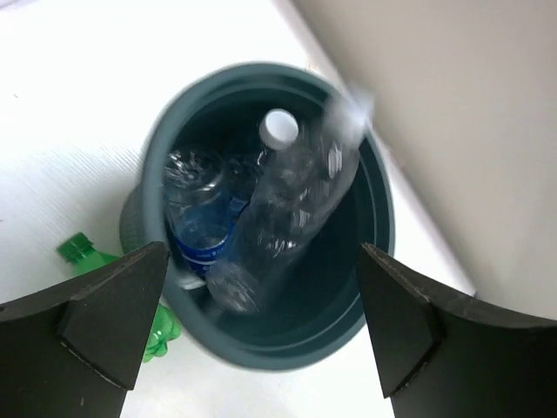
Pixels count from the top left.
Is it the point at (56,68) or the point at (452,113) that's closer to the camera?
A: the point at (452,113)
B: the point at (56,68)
B
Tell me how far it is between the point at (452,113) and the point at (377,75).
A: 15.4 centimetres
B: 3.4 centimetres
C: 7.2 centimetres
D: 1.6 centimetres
A
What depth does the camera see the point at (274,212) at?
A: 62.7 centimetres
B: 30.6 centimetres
B
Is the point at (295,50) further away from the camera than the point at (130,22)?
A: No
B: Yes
B
